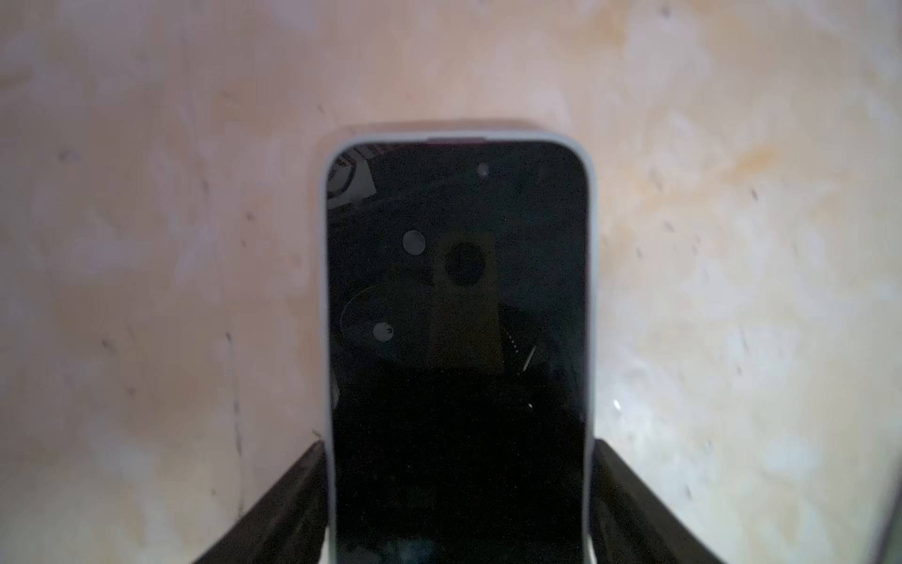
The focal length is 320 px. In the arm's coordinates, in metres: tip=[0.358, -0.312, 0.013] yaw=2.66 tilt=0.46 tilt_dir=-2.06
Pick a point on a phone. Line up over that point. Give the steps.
Phone: pixel (456, 293)
Spot straight below the gripper: (455, 462)
Gap right in the picture ≈ 0.000 m
Gap up in the picture ≈ 0.047 m
Picture right, in the arm's axes = (cos(yaw), sin(yaw)) = (cos(2.66), sin(2.66)) = (-0.886, 0.463)
Picture up, in the arm's axes = (-sin(yaw), cos(yaw)) = (-0.463, -0.886)
Move = gap right × picture right + gap up × picture up = 0.000 × (-0.886, 0.463) + 0.047 × (-0.463, -0.886) = (-0.022, -0.042) m
New position = tip + move = (0.358, -0.312) + (-0.022, -0.042) = (0.336, -0.354) m
Length of the move = √((-0.022)² + (-0.042)²) = 0.047 m
Already lined up (within 0.02 m)? 0.047 ≥ 0.02, so no
